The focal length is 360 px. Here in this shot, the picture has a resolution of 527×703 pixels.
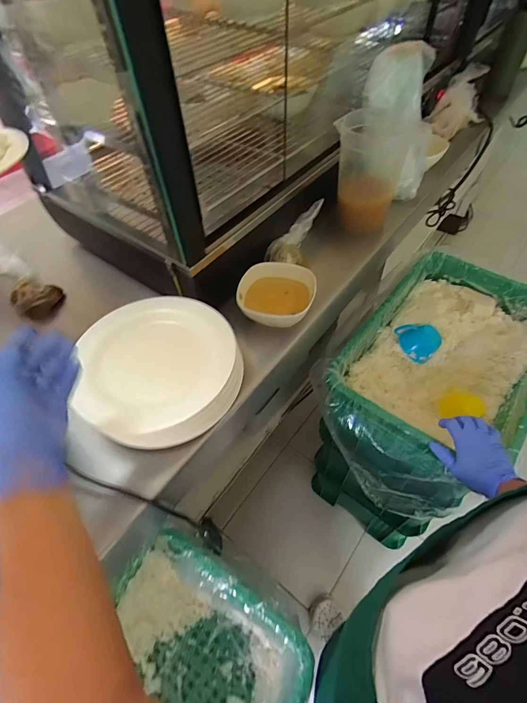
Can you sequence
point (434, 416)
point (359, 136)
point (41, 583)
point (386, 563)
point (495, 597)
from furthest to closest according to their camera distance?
point (386, 563), point (434, 416), point (359, 136), point (41, 583), point (495, 597)

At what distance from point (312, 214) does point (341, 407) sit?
15.75 inches

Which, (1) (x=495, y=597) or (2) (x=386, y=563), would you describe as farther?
(2) (x=386, y=563)

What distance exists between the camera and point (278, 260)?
69.2cm

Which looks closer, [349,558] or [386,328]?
[386,328]

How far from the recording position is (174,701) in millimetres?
640

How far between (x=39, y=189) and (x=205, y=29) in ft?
1.443

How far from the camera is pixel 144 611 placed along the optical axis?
0.675 metres

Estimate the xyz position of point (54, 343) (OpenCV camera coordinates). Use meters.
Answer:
(-0.229, -0.009, 0.395)

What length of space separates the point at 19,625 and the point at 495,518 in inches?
13.90

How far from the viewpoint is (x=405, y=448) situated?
2.155 ft

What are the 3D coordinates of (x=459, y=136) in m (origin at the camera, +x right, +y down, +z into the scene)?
(0.572, -0.627, 1.049)

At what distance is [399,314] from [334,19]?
60.5 centimetres

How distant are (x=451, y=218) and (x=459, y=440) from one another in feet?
6.002

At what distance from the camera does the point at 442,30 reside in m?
1.257

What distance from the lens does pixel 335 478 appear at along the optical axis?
3.566 feet

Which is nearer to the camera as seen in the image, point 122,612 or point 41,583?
point 41,583

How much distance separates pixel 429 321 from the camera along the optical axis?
0.839 metres

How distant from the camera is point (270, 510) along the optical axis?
1.376 metres

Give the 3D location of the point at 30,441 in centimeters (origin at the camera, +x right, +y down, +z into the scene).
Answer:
(-20.8, 8.1, 32.3)

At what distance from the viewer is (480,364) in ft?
2.854

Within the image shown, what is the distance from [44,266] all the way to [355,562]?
139.1cm

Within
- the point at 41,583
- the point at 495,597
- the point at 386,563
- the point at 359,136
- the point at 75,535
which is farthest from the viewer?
the point at 386,563
